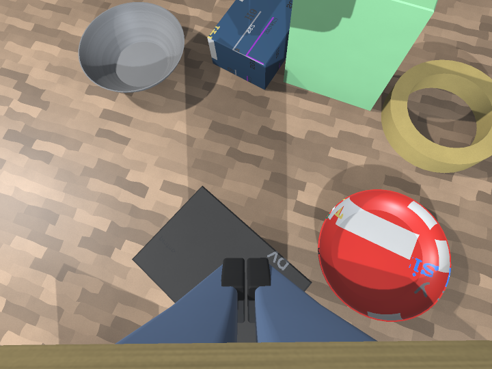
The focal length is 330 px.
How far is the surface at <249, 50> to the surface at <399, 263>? About 234 millimetres
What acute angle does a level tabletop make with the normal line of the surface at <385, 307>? About 54°
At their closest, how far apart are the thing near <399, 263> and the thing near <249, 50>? About 138 millimetres
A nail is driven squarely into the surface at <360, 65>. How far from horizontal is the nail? About 0°
